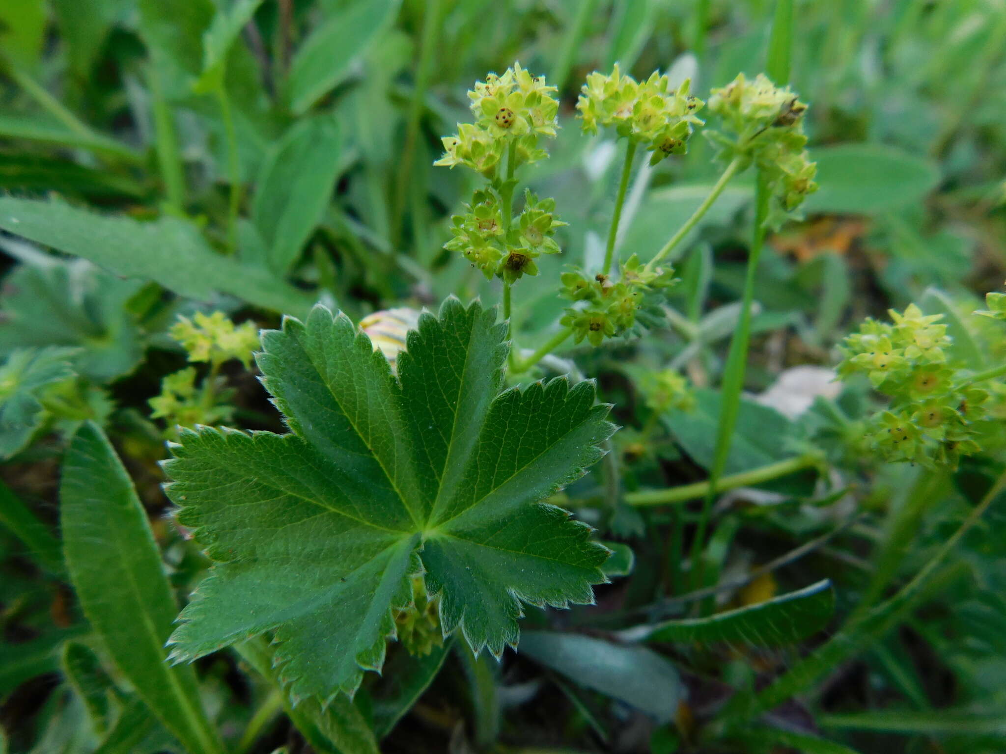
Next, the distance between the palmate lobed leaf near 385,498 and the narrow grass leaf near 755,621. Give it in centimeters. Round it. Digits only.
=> 4
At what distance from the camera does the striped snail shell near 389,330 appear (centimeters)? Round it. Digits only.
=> 9
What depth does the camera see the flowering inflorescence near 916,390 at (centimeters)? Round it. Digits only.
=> 8
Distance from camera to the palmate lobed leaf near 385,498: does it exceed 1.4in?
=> Yes.
